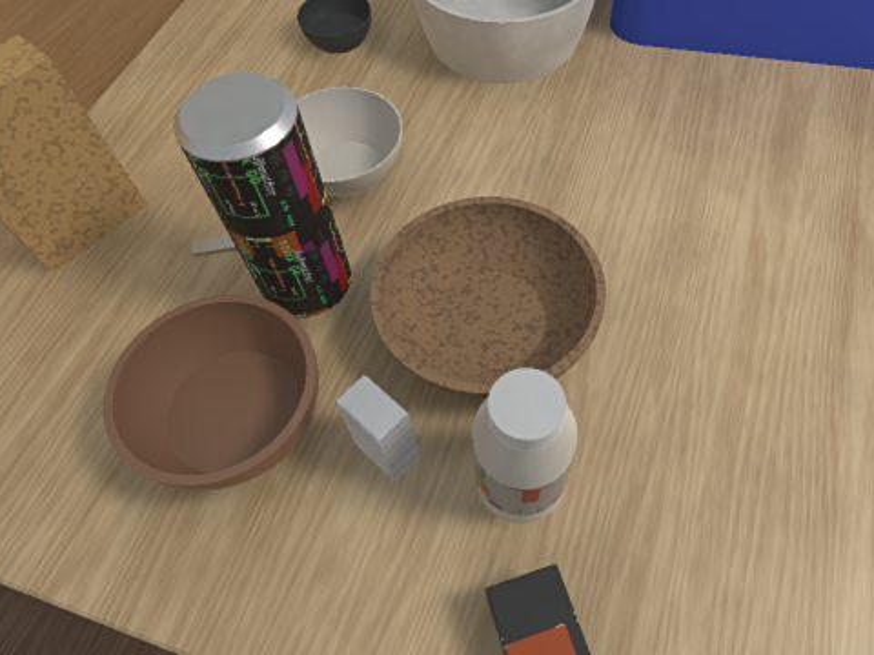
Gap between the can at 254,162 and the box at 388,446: 7.6 cm
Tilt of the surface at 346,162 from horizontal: 0 deg
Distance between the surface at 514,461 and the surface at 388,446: 6.6 cm
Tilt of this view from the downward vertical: 31 deg
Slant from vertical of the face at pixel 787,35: 0 deg
